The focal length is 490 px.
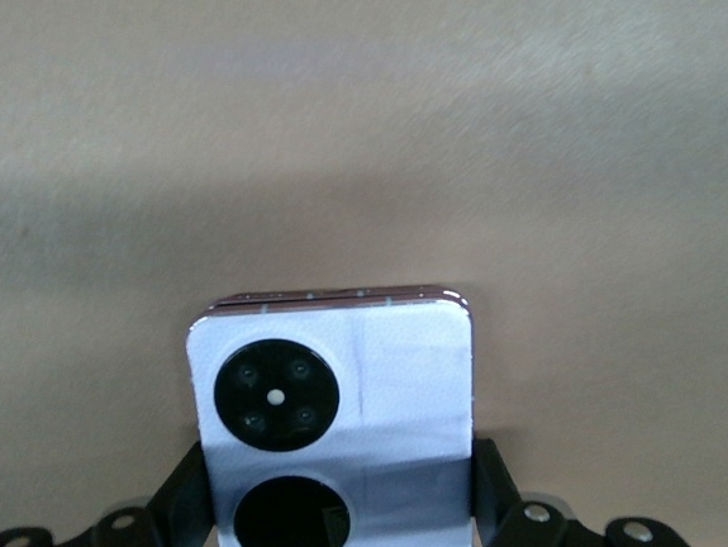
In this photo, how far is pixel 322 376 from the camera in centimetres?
12.0

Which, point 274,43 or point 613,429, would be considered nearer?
point 274,43

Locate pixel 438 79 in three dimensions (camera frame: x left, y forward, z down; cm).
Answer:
(-1.8, 12.0, -4.8)

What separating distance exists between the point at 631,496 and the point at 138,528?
0.141m

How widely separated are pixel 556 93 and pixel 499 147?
19 millimetres

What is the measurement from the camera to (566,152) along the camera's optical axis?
4.92 inches

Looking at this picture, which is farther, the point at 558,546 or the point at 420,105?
the point at 420,105

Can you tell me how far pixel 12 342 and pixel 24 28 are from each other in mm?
80

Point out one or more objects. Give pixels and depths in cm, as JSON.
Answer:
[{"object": "pale lavender phone", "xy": [337, 400], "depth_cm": 12.2}]

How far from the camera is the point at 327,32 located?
11.7 centimetres

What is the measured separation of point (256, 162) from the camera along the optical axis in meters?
0.124

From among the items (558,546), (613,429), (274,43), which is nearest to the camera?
(558,546)

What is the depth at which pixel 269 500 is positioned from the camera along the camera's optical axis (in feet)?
0.423

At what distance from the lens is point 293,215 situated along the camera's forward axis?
127mm

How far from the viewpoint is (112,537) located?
0.103 meters

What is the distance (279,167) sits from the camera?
12.4 cm

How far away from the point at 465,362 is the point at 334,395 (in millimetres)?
34

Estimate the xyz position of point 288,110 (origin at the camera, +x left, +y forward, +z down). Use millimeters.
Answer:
(19, 121, -40)
